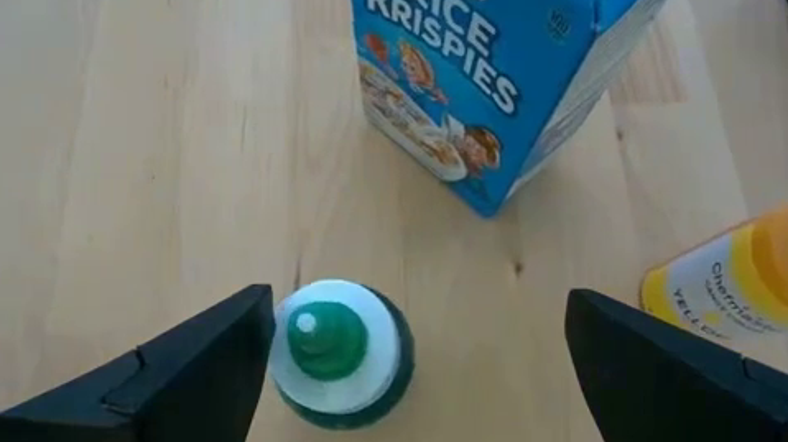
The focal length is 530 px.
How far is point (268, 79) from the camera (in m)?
0.240
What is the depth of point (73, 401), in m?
0.060
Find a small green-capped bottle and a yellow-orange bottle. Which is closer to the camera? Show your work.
Small green-capped bottle: at (336, 352), depth ~ 10.0 cm
Yellow-orange bottle: at (775, 271), depth ~ 13.6 cm
Depths: 10.0 < 13.6
Closer to the camera: small green-capped bottle
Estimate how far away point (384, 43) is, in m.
0.169
